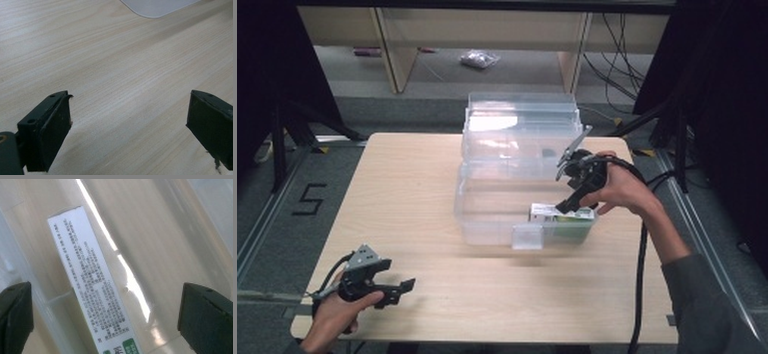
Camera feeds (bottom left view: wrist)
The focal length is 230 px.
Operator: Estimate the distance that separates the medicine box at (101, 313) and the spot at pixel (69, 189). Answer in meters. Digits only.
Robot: 0.169
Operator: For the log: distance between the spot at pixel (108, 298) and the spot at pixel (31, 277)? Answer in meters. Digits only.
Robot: 0.055
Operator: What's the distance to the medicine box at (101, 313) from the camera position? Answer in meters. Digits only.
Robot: 0.152
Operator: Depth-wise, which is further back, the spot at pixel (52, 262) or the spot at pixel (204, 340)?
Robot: spot at pixel (52, 262)
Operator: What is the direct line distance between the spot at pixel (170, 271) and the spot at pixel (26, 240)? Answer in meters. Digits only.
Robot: 0.166
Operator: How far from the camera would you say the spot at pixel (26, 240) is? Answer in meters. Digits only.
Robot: 0.246
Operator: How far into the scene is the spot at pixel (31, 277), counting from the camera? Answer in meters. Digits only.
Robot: 0.149
